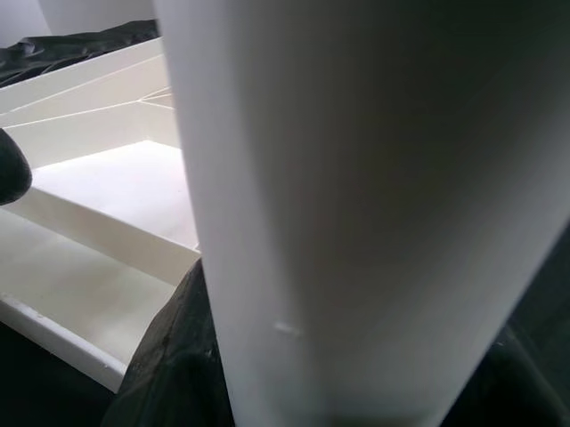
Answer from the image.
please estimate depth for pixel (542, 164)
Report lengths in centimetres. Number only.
6.3
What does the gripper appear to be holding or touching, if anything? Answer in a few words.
A smooth, tapered whitish object
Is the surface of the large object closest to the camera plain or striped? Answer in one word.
Plain
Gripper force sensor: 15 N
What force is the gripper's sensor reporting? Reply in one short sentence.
The gripper's force sensor reads 15 N.
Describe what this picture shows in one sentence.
A large, smooth, pale grey-white object fills much of the close-up view, with a white compartmented tray and some dark material behind it.
